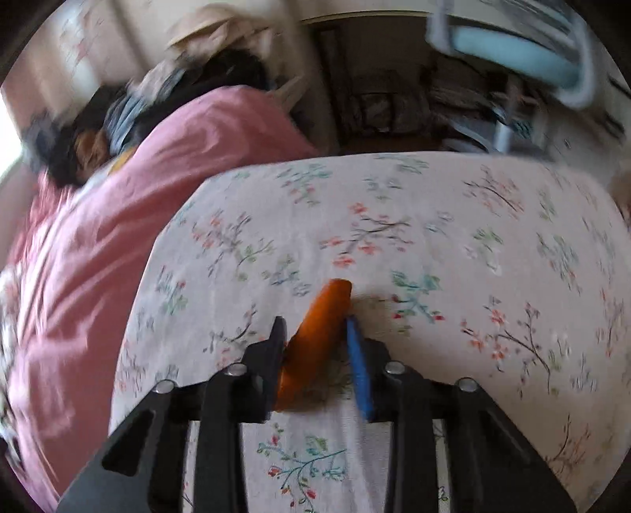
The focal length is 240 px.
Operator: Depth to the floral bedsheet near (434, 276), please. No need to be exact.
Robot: Approx. 129 mm
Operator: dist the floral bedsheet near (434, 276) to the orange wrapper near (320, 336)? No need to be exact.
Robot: Approx. 74 mm
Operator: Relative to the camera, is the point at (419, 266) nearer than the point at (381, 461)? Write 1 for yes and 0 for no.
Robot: 0
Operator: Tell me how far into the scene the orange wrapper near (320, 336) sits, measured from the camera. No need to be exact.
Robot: Approx. 113 mm
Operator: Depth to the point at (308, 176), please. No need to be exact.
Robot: Approx. 194 mm
